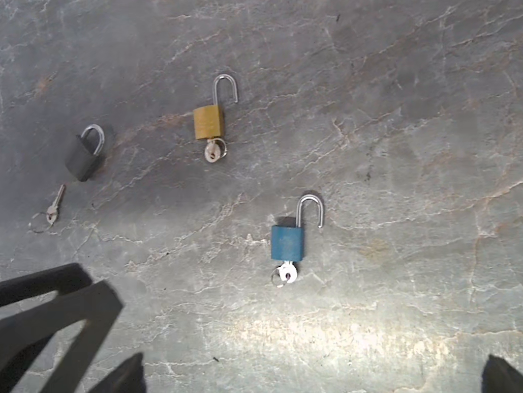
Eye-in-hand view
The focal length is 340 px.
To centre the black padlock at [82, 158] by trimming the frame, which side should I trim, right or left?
right
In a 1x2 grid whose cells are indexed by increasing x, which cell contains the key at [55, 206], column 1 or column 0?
column 0
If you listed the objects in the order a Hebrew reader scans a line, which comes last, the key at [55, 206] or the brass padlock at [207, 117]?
the key
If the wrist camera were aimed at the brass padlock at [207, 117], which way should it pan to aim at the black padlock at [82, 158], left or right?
left
